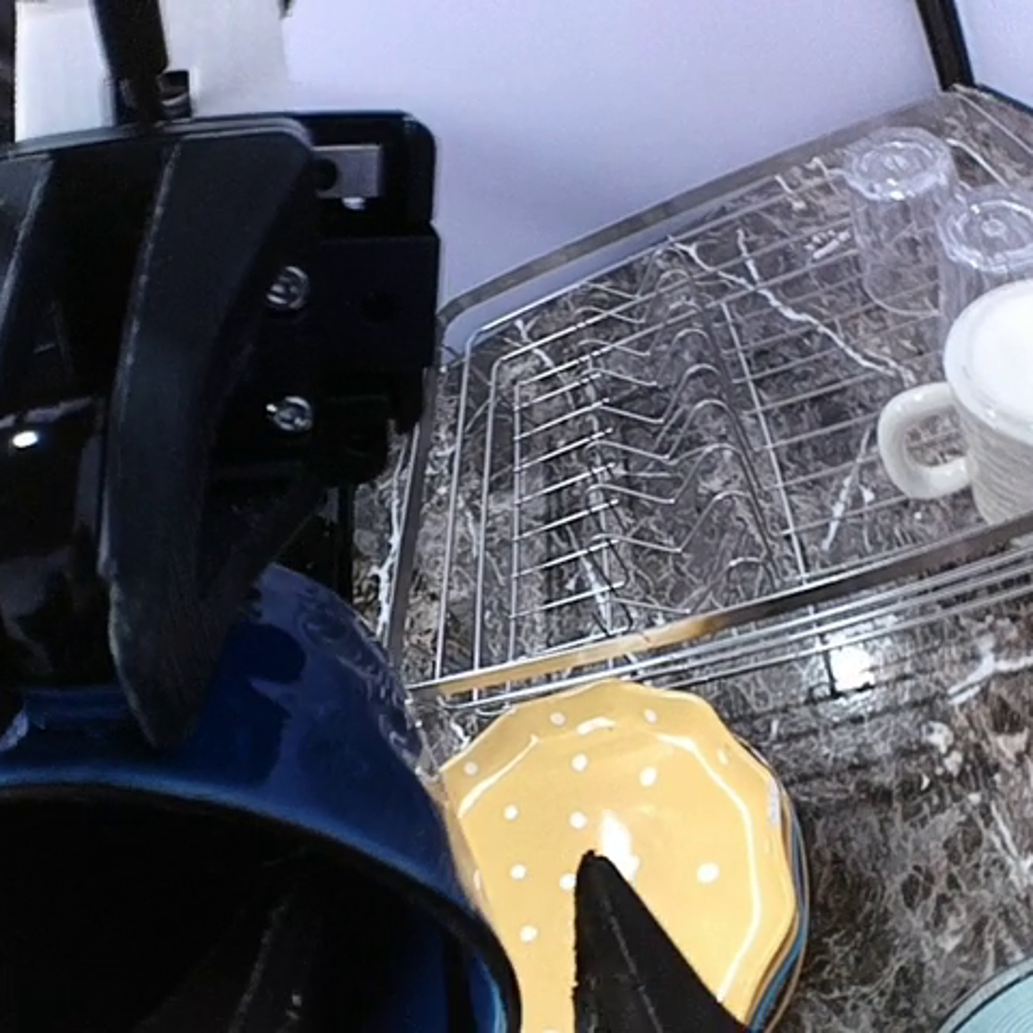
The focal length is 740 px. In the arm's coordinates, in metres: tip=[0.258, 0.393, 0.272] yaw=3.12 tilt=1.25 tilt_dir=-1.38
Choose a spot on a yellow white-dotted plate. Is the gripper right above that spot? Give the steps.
Yellow white-dotted plate: pixel (629, 773)
Going straight down, the gripper lands at: (447, 892)
Offset right in the picture ≈ -0.035 m (measured parallel to the ground, though from here the point appears right of the landing spot)
Offset up in the picture ≈ 0.094 m
Picture right, in the arm's axes = (cos(yaw), sin(yaw)) = (cos(3.12), sin(3.12)) = (-1.000, 0.022)
Picture up, in the arm's axes = (-sin(yaw), cos(yaw)) = (-0.022, -1.000)
Move = offset right × picture right + offset up × picture up = -0.035 × (-1.000, 0.022) + 0.094 × (-0.022, -1.000) = (0.033, -0.095) m
Target = tip + move = (0.258, 0.393) + (0.033, -0.095) = (0.291, 0.298) m
Length of the move = √(0.033² + (-0.095)²) = 0.101 m
Lined up (within 0.02 m)? 0.101 ≥ 0.02, so no
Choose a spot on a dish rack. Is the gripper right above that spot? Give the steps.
Dish rack: pixel (648, 457)
Going straight down, the gripper lands at: (447, 892)
Offset right in the picture ≈ -0.006 m (measured parallel to the ground, though from here the point appears right of the landing spot)
Offset up in the picture ≈ 0.327 m
Picture right, in the arm's axes = (cos(yaw), sin(yaw)) = (cos(3.12), sin(3.12)) = (-1.000, 0.022)
Picture up, in the arm's axes = (-sin(yaw), cos(yaw)) = (-0.022, -1.000)
Move = offset right × picture right + offset up × picture up = -0.006 × (-1.000, 0.022) + 0.327 × (-0.022, -1.000) = (-0.001, -0.327) m
Target = tip + move = (0.258, 0.393) + (-0.001, -0.327) = (0.257, 0.066) m
Length of the move = √((-0.001)² + (-0.327)²) = 0.327 m
Lined up (within 0.02 m)? 0.327 ≥ 0.02, so no
